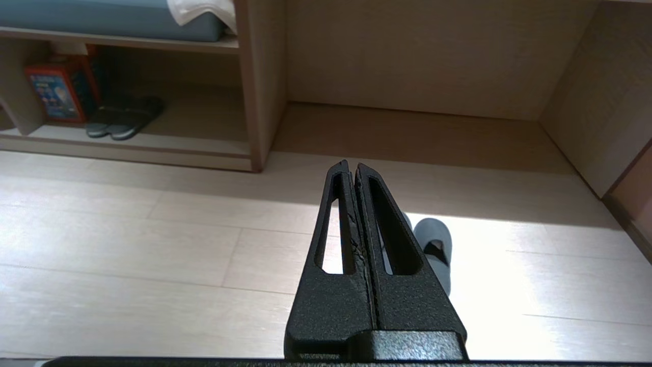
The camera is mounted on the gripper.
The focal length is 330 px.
From the camera's point of view, how much farther is the spot at (550, 25) than the spot at (580, 218)? Answer in a sentence. Depth-wise, the spot at (550, 25) exceeds the spot at (580, 218) by 0.19 meters.
At what distance from the camera does the spot at (278, 16) appear? Answer in a sentence. From the viewpoint of this photo, the spot at (278, 16) is 1.16 meters away.
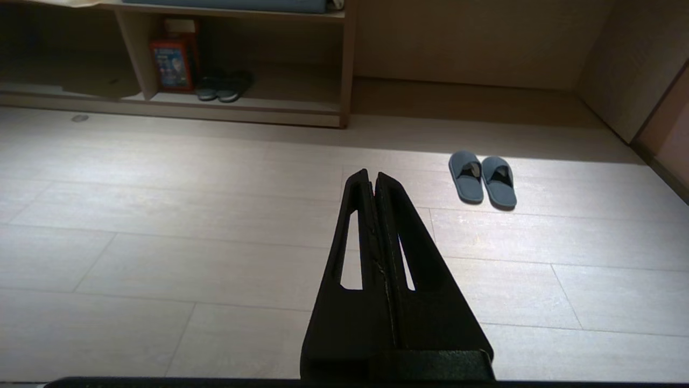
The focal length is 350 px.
From the camera's point of view, how much farther is the spot at (227, 150) than the spot at (110, 215)? Answer in a sentence. Depth-wise, the spot at (227, 150) exceeds the spot at (110, 215) by 0.28 meters.
At what distance from the camera does the spot at (76, 158) appear? Answer in a sentence. From the viewpoint of this photo, the spot at (76, 158) is 1.22 meters away.
